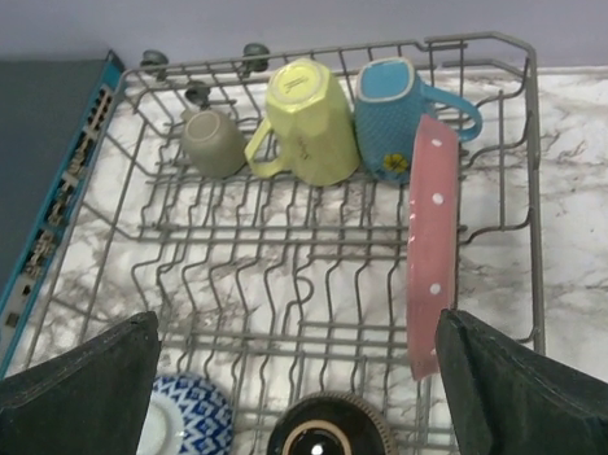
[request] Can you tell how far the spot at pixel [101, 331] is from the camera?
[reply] 55.5 cm.
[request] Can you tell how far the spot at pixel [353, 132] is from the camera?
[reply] 50.4 cm.
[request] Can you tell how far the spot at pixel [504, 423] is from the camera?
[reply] 9.6 cm.
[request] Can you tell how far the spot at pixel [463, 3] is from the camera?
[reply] 50.0 cm.
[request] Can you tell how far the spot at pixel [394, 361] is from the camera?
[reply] 45.0 cm.
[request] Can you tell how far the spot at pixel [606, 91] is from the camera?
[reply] 51.1 cm.
